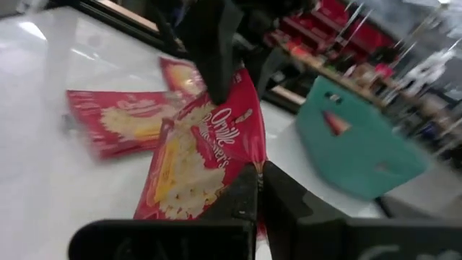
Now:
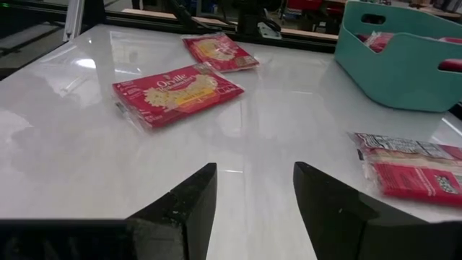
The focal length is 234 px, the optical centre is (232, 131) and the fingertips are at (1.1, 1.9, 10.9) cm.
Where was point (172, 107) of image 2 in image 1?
[129, 138]
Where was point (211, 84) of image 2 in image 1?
[177, 119]
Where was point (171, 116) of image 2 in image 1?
[124, 148]
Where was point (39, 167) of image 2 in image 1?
out of view
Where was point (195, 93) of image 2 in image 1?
[159, 127]
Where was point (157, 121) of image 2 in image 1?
[107, 150]
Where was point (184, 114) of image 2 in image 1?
[140, 148]
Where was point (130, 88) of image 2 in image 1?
[86, 101]
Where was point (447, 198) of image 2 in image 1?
out of view
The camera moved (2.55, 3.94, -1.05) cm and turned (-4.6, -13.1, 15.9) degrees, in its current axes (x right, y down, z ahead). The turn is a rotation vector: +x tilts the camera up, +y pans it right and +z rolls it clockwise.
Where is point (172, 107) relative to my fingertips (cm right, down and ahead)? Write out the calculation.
In image 1: (129, 138)
Lens distortion: small
With the camera's turn undone = (129, 138) rotated by (4.6, 13.1, -15.9) degrees = (190, 138)
Shift in y = 138 - 107 = 31 px
Pixels from centre = 138 - 131 = 7 px
Depth = (focal length * move down - pixels from centre * move ahead) / shift = (234 * 3.94 - 7 * (-1.05)) / 31 = (921.96 - (-7.35)) / 31 = 929.31 / 31 = 30.0 cm
Right of the camera = (x - centre x) * depth / focal length = (172 - 232) * 30.0 / 234 = -7.7 cm
Down from the camera = (y - centre y) * depth / focal length = (107 - 131) * 30.0 / 234 = -3.1 cm
Offset = (right, down, depth) - fingertips = (-7.7, -3.1, 30.0) - (1.1, 1.9, 10.9) = (-8.8, -5.0, 19.1) cm
Between the fingers? no
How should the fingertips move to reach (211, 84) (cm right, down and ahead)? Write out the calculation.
In image 1: (177, 119)
Lens distortion: small
With the camera's turn undone = (177, 119) rotated by (4.6, 13.1, -15.9) degrees = (227, 109)
Shift in y = 109 - 84 = 25 px
Pixels from centre = 109 - 131 = -22 px
Depth = (focal length * move down - pixels from centre * move ahead) / shift = (234 * 3.94 - (-22) * (-1.05)) / 25 = (921.96 - 23.1) / 25 = 898.86 / 25 = 36.0 cm
Right of the camera = (x - centre x) * depth / focal length = (211 - 232) * 36.0 / 234 = -3.2 cm
Down from the camera = (y - centre y) * depth / focal length = (84 - 131) * 36.0 / 234 = -7.2 cm
Offset = (right, down, depth) - fingertips = (-3.2, -7.2, 36.0) - (1.1, 1.9, 10.9) = (-4.3, -9.1, 25.1) cm
Between the fingers? no
